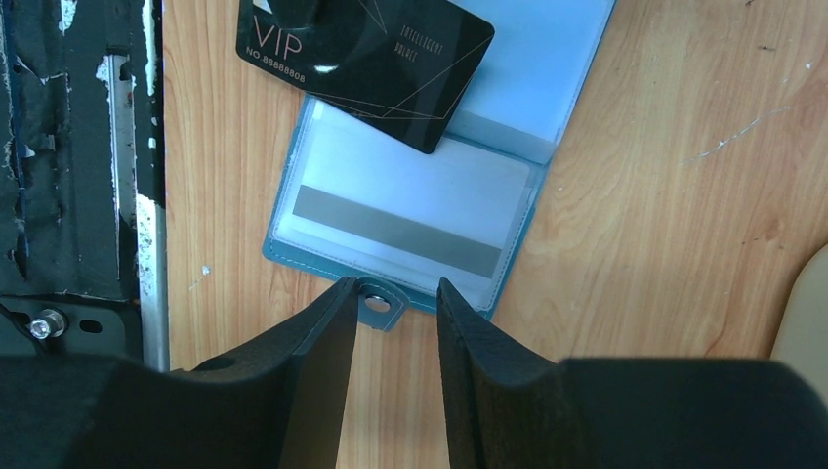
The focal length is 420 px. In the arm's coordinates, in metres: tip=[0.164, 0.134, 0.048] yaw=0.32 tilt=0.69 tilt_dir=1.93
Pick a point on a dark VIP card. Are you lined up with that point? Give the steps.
Dark VIP card: pixel (384, 56)
Where the gripper would land if lowered vertically: (397, 270)
Error right in the picture ≈ -0.003 m
Error up in the picture ≈ 0.079 m
Picture right, in the arm's axes = (cos(yaw), sin(yaw)) = (cos(0.32), sin(0.32)) = (0.949, 0.315)
Picture up, in the arm's axes = (-sin(yaw), cos(yaw)) = (-0.315, 0.949)
Move = error right × picture right + error up × picture up = -0.003 × (0.949, 0.315) + 0.079 × (-0.315, 0.949) = (-0.028, 0.074) m
Goal = tip + move = (0.164, 0.134) + (-0.028, 0.074) = (0.136, 0.208) m
Distance to move = √((-0.028)² + 0.074²) = 0.079 m
Lined up (within 0.02 m)? 0.079 ≥ 0.02, so no
